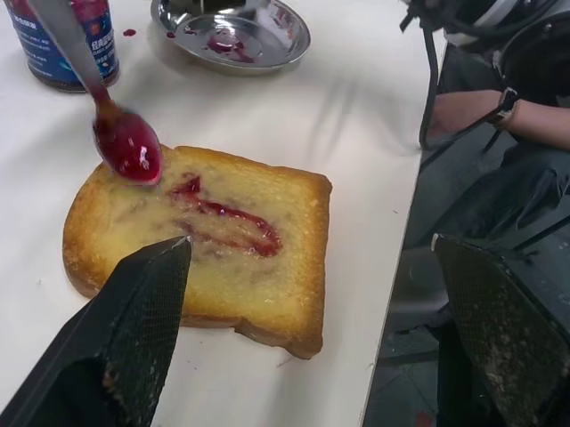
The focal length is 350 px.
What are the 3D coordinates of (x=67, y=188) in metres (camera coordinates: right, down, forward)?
(-0.128, -0.017, 0.206)

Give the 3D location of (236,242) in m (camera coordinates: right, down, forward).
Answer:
(-0.026, 0.013, 0.190)

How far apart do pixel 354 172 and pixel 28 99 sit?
0.23 metres

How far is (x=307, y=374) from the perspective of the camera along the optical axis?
0.578 feet

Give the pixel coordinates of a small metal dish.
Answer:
(233, 36)

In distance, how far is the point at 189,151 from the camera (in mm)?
221

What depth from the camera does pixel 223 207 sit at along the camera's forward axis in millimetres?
202

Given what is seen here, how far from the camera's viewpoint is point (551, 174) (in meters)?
0.80

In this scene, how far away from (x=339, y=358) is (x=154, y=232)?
0.12 m

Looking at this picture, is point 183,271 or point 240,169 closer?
point 183,271

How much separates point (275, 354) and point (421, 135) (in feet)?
0.74

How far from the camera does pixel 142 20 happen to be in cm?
32.2

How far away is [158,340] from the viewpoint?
0.07 meters

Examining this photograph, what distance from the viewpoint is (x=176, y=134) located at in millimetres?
251

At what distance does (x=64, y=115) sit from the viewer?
0.24 meters

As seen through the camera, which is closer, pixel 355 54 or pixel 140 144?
pixel 140 144

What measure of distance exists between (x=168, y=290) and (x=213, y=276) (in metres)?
0.10
